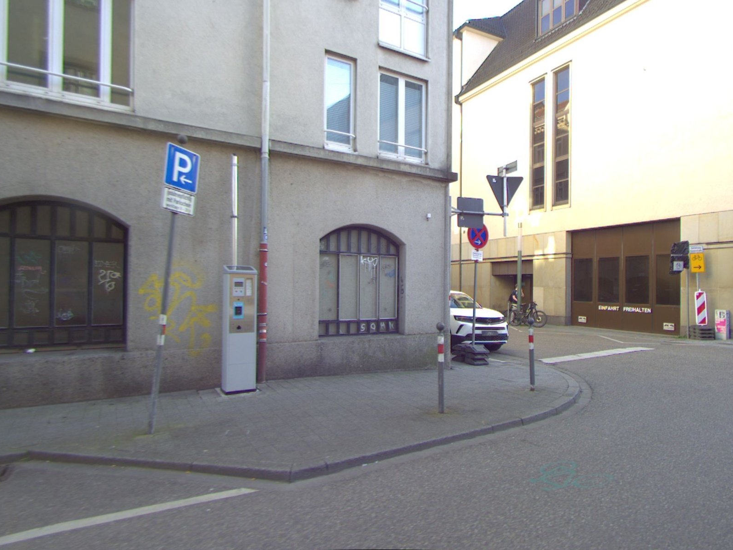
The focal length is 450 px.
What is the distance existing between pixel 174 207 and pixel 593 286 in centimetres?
1857

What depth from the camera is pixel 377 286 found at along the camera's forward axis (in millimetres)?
8266

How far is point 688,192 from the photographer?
1526 cm

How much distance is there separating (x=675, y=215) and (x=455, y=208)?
1112 centimetres

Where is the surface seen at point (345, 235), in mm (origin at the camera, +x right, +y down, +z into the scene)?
(-367, -663, 7952)

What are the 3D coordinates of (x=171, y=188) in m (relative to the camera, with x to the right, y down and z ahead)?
(-2.04, -0.87, 4.79)

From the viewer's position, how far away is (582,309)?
19.5m

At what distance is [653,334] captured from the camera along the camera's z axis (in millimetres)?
13992

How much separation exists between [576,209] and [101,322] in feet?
60.9

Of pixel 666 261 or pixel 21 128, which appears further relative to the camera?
pixel 666 261

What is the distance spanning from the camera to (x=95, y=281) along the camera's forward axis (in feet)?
20.5

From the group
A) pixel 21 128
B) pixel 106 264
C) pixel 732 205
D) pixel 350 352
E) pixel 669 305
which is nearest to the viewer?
pixel 21 128

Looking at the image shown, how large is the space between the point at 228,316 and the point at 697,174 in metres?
16.3

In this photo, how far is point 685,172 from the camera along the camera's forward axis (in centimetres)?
1542

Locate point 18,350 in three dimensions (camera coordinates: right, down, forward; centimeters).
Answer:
(-430, 90, 573)

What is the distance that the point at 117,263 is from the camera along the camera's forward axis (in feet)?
20.8

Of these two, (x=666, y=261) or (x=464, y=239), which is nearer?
(x=464, y=239)

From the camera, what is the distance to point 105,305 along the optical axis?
636 centimetres

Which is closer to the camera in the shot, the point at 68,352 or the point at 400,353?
the point at 68,352

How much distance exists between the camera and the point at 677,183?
15611mm

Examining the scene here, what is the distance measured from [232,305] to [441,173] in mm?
4648

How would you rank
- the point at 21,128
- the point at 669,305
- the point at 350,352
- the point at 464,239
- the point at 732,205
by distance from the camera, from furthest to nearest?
1. the point at 669,305
2. the point at 732,205
3. the point at 464,239
4. the point at 350,352
5. the point at 21,128

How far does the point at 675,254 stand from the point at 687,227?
109 centimetres
